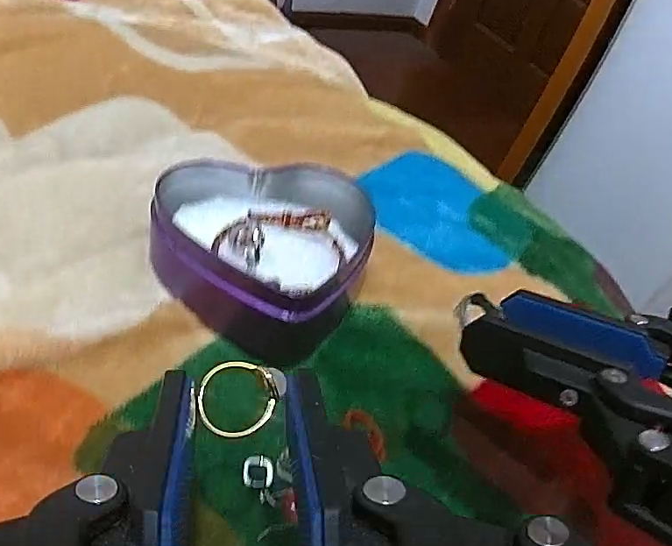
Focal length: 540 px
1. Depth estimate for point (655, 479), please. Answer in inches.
3.6 in
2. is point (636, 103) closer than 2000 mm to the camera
yes
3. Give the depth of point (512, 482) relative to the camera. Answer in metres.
0.203 m
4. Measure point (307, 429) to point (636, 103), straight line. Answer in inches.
47.9 in
